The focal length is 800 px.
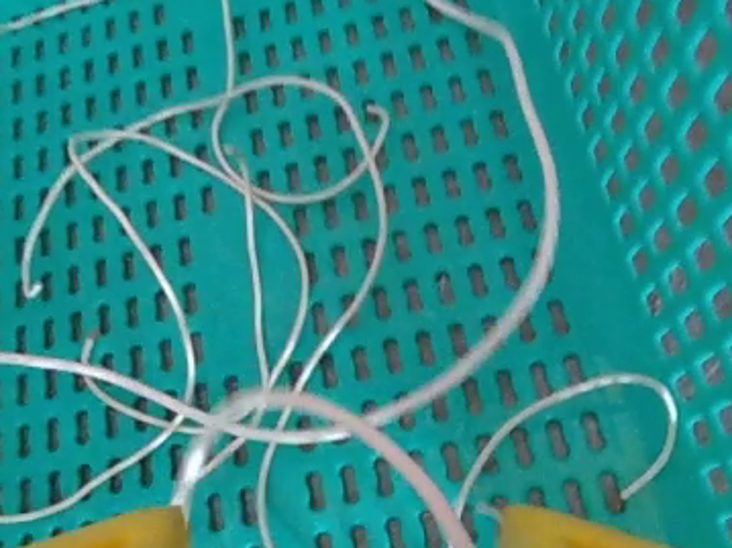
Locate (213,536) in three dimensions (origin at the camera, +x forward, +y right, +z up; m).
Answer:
(0.207, -0.040, -0.068)

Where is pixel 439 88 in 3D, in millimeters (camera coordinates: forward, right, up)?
(241, 22, 56)

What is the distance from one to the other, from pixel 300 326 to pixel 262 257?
0.025 m

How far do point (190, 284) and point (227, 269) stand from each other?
0.012 metres

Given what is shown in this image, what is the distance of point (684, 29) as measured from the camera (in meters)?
0.159

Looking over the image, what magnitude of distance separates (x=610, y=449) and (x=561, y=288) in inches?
1.68

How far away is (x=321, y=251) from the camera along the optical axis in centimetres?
22.9

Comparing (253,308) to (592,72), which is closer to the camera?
(592,72)

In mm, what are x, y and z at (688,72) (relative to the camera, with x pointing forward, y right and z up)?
(161, 65, 41)

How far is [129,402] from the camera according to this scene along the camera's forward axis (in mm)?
223

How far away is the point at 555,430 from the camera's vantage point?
0.205 m

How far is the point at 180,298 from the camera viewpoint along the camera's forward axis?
0.758 ft

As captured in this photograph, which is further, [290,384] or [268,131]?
[268,131]

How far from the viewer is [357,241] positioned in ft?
0.748

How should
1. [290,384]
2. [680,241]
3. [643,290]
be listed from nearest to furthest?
[680,241], [643,290], [290,384]

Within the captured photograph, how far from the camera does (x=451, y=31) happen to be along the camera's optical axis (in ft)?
0.809

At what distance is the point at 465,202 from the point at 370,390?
0.059m

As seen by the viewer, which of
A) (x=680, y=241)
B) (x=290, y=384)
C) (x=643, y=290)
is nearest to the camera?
(x=680, y=241)

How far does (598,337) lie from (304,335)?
3.07 inches

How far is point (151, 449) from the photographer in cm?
21.7

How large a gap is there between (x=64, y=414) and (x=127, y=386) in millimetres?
31

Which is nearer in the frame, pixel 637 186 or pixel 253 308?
pixel 637 186

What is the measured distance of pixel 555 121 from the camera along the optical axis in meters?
0.226
